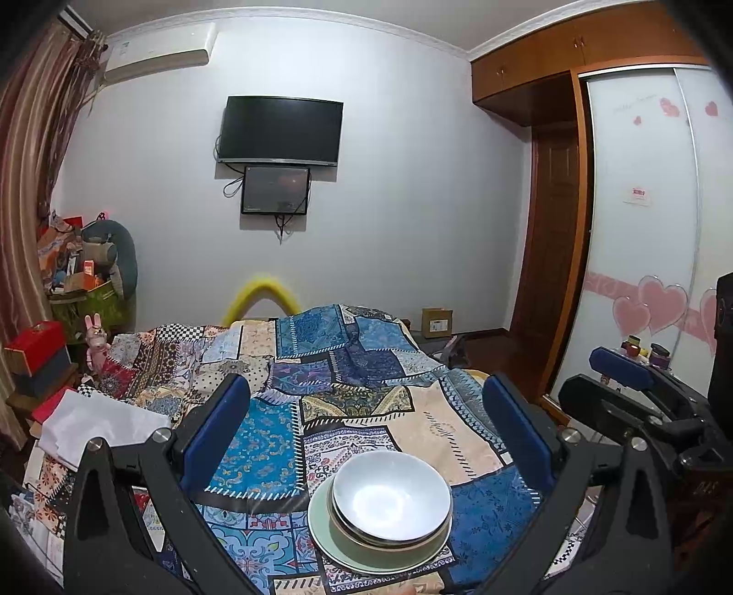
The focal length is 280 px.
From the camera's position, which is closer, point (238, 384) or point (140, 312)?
point (238, 384)

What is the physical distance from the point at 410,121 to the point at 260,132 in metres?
1.009

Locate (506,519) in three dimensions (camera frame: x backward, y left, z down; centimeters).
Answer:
(-28.3, -20.7, 33.5)

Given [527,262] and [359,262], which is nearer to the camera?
[359,262]

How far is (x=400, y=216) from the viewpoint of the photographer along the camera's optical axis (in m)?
1.854

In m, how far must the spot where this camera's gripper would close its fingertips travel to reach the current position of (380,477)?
0.291

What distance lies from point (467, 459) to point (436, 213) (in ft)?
5.859

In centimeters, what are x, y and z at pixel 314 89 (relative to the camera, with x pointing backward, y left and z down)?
(-141.9, 34.1, -131.3)

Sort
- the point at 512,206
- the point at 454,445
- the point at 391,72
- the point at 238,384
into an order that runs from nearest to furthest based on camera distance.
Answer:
1. the point at 238,384
2. the point at 454,445
3. the point at 391,72
4. the point at 512,206

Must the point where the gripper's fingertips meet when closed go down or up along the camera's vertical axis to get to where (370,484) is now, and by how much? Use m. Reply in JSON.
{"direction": "down", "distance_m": 0.220}

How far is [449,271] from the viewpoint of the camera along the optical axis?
6.917 ft

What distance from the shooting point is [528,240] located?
7.086ft

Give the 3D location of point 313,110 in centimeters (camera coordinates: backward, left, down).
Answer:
(-140.5, 33.0, -112.0)

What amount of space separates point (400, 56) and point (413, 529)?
2386 millimetres

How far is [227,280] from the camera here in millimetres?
1590

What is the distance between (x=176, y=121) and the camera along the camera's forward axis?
1188 millimetres

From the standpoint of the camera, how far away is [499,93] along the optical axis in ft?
4.851

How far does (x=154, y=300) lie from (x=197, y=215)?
0.626 meters

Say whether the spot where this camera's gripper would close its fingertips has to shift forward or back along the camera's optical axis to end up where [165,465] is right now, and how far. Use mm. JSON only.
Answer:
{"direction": "back", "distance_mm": 80}

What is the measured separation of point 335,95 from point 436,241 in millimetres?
1257

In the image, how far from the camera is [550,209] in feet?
6.203

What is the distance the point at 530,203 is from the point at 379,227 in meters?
1.434

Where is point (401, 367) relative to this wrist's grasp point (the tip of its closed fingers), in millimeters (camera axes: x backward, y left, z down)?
(-672, -98, 175)

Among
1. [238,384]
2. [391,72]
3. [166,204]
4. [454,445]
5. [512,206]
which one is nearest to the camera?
[238,384]

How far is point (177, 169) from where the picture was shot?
1292 mm

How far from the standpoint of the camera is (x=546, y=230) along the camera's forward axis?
1.955 meters

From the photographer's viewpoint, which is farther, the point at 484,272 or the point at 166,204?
the point at 484,272
